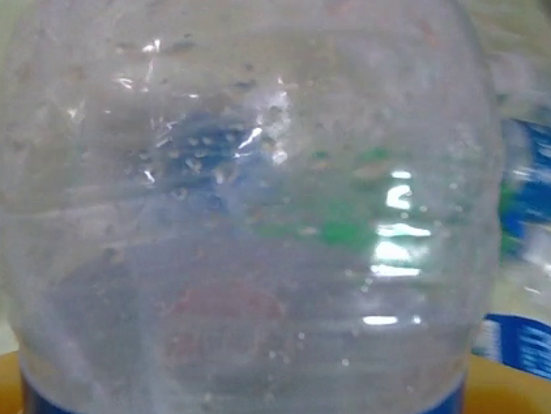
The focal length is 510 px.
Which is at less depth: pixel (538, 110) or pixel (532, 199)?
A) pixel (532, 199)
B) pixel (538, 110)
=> A
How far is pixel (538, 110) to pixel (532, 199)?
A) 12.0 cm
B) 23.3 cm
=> A
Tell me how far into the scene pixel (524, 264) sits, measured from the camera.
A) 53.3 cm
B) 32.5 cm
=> B
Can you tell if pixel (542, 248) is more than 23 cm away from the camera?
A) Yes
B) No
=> A
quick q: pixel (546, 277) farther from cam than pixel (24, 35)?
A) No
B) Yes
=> B
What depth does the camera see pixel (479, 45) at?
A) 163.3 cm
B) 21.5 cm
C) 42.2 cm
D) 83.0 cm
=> C
